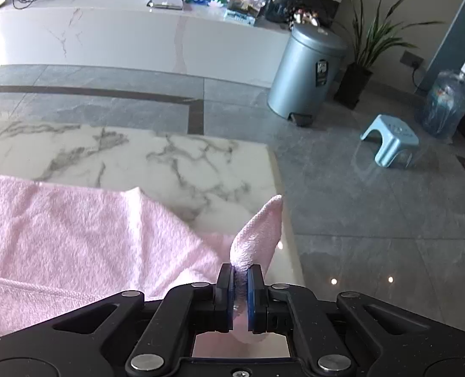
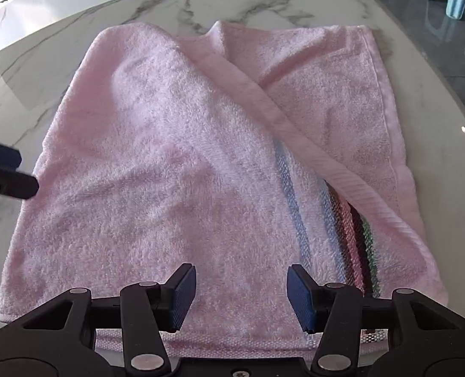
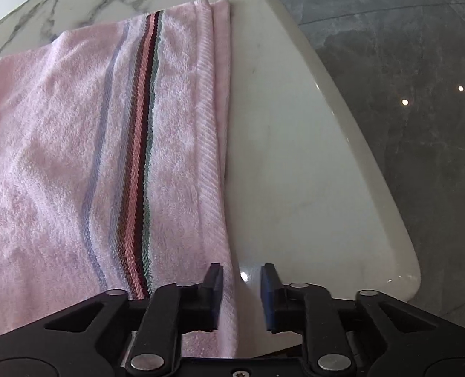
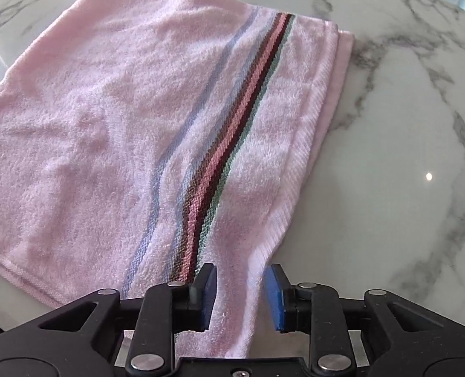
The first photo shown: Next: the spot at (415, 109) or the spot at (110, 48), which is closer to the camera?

The spot at (110, 48).

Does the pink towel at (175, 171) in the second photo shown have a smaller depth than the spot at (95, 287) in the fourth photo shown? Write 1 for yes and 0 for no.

0

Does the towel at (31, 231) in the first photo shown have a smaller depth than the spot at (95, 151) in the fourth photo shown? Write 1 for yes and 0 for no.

0

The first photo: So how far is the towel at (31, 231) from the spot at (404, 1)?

74.0 in.

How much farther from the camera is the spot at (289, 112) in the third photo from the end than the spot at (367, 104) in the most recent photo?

1.5 in.

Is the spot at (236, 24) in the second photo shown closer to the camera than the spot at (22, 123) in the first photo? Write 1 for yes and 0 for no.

1

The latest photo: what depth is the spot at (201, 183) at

7.6 in.

